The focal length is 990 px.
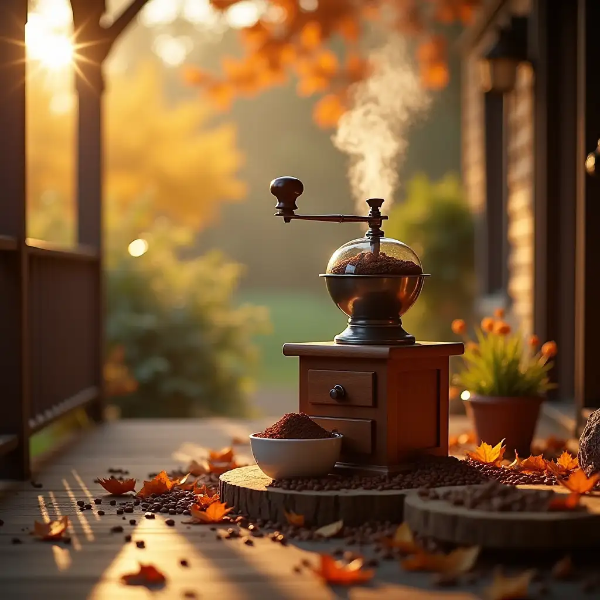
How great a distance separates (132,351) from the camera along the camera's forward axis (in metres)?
7.79

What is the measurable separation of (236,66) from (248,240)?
33.1 ft

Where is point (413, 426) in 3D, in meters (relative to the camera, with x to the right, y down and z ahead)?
(0.36, 0.40, 3.14)

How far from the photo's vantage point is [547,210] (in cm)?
568

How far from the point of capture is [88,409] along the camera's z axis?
565 cm

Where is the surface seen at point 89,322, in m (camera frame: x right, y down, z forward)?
(-1.19, 0.13, 5.59)

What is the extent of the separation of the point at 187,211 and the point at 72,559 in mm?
13289

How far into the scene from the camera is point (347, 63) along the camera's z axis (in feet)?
35.4

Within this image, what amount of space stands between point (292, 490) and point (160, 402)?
527 centimetres

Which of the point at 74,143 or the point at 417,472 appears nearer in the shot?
the point at 417,472

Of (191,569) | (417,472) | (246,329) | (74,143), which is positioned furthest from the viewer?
(74,143)

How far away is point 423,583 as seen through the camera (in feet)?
7.20

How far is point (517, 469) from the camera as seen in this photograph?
11.0ft

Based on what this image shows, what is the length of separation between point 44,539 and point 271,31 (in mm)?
7790

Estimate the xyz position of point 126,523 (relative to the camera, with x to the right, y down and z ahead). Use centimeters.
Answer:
(-50, 64, 284)

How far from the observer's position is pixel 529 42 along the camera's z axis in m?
6.21

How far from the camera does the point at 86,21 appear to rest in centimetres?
529

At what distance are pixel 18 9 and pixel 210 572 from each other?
227cm

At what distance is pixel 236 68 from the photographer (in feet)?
32.7

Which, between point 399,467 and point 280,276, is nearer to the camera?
point 399,467

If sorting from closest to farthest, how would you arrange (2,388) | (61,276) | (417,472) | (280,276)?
(417,472)
(2,388)
(61,276)
(280,276)

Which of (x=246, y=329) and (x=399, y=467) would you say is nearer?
(x=399, y=467)

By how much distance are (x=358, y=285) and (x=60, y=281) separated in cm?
213
